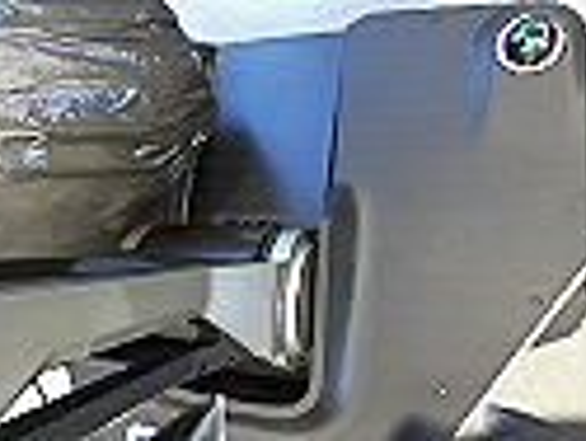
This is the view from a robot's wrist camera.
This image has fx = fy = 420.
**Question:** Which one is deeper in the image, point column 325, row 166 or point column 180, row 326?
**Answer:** Probably point column 325, row 166.

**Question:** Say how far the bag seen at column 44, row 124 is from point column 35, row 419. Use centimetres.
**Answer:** Roughly 20.9 cm in a straight line.

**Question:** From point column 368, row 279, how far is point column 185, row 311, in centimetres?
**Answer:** 20.3 cm or so.

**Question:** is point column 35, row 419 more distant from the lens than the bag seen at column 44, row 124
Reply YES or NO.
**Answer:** NO

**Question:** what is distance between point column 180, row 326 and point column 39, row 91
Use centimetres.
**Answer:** roughly 19.8 cm

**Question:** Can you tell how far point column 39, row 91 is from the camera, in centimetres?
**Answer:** Approximately 30.7 cm.

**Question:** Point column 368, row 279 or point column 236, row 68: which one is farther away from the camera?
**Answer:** The more distant is point column 236, row 68.

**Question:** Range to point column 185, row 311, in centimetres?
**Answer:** Somewhere near 25.5 cm.

